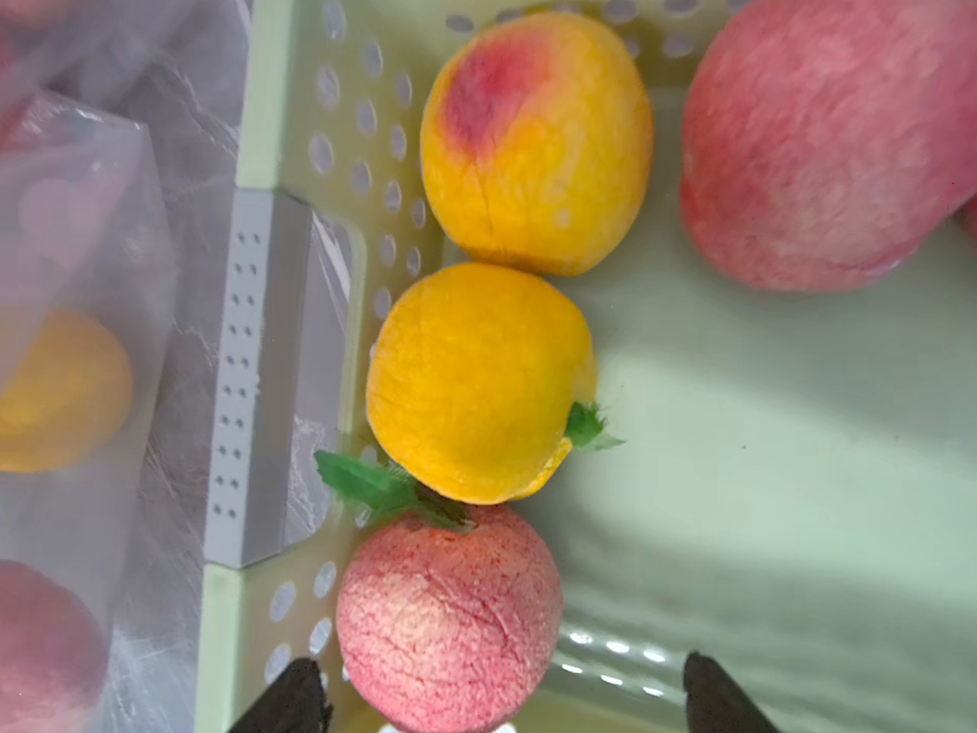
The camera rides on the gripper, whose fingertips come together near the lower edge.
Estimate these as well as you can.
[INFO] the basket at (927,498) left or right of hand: right
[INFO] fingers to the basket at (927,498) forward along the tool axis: 0.055 m
